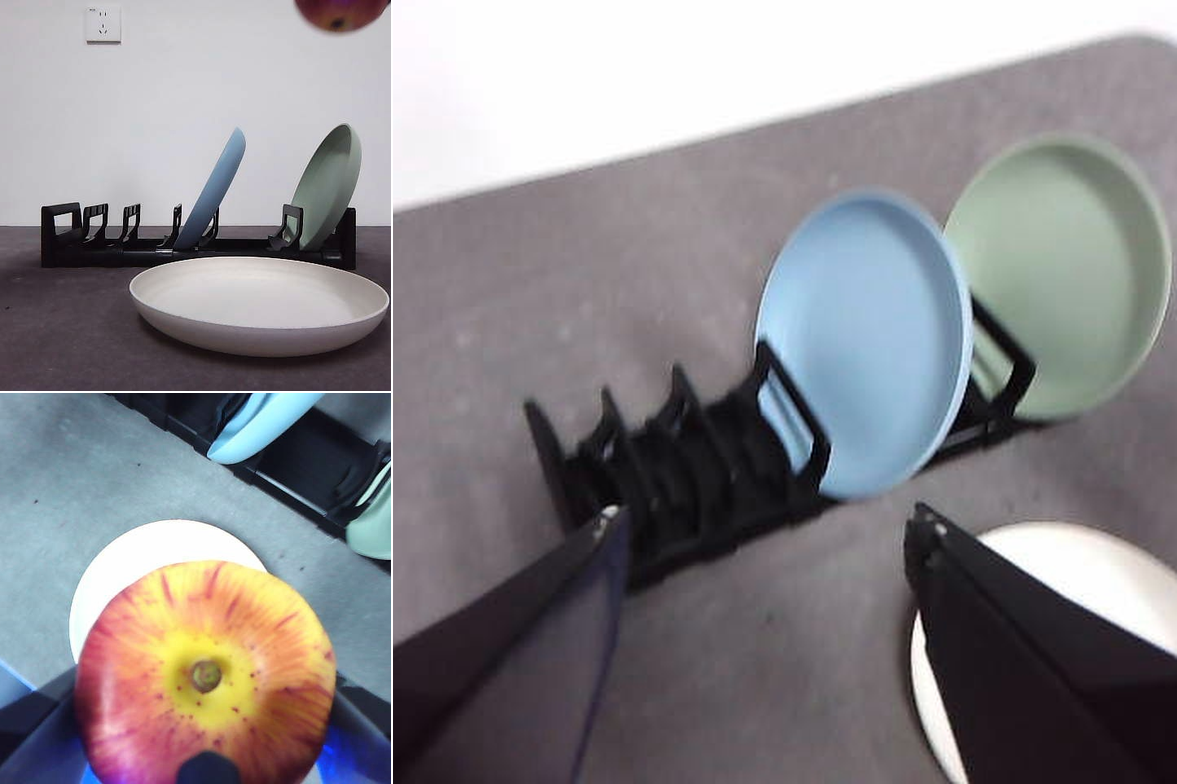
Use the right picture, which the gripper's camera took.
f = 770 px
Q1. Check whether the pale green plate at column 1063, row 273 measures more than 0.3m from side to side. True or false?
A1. false

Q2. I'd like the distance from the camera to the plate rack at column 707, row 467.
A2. ~0.552m

